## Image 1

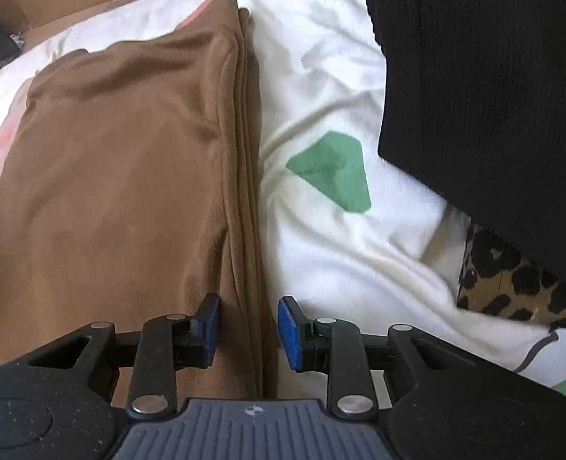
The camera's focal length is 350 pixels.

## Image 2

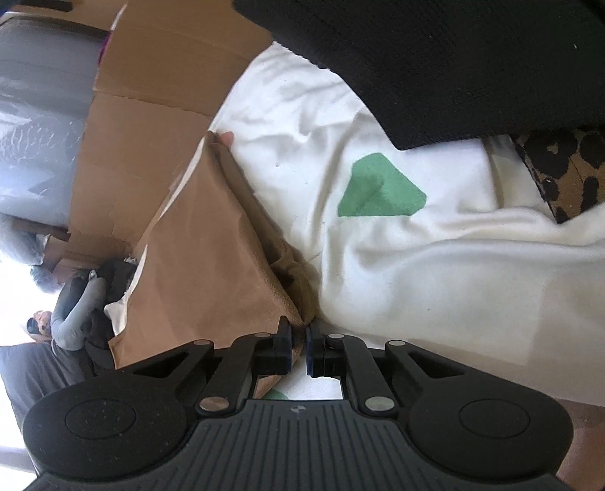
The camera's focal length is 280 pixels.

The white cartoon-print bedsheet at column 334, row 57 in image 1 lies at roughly 24.0cm from the camera.
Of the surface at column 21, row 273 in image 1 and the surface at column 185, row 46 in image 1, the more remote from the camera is the surface at column 185, row 46 in image 1.
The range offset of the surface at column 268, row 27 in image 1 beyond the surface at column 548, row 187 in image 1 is 15.2cm.
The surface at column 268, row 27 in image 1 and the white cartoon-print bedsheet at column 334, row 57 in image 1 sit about 7.8cm from each other.
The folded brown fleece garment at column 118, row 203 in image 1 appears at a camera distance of 21.1cm.
